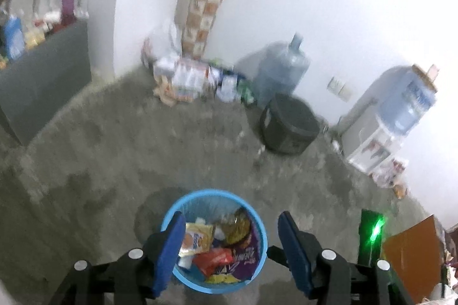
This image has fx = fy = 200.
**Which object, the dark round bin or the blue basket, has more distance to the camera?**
The dark round bin is further away.

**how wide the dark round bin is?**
I'd put it at 11.0 inches.

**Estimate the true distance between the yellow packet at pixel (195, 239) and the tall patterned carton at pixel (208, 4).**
About 45.2 inches.

